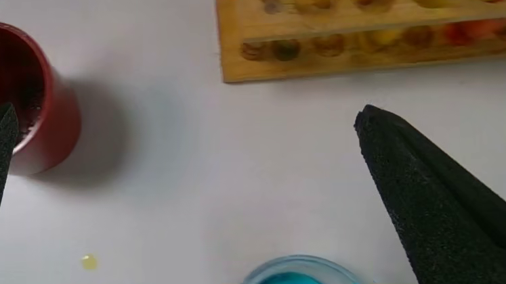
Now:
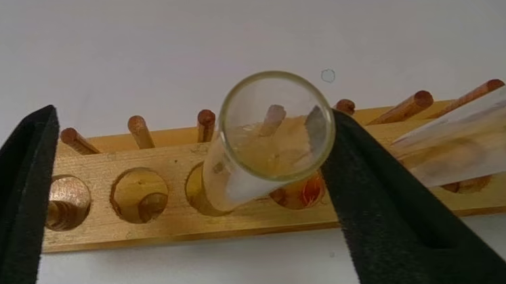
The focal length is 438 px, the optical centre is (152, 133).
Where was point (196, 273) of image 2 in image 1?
[355, 98]
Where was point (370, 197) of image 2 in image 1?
on the gripper
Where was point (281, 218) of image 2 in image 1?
[479, 11]
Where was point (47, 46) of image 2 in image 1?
out of view
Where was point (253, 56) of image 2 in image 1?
out of view
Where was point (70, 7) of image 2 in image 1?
out of view
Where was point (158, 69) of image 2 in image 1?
out of view
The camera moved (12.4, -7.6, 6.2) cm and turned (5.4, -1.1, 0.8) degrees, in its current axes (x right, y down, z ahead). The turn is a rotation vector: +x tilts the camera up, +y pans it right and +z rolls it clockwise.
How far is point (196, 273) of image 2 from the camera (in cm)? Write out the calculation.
Same point in image 1: (355, 98)
Lens distortion: small
Without the rotation = (355, 98) rotated by (-5.4, 1.1, -0.8) degrees = (364, 136)
Disparity in x = 364 - 196 = 168 px
Pixels from centre = 364 - 152 = 212 px
Depth = (focal length * move right - pixels from centre * move ahead) / disparity = (438 * 12.4 - 212 * 6.2) / 168 = (5431.2 - 1314.4) / 168 = 4116.8 / 168 = 24.5 cm
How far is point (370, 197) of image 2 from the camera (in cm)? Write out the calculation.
Same point in image 1: it moves with the camera, so can't triangulate
Depth by eye: about 9.0 cm
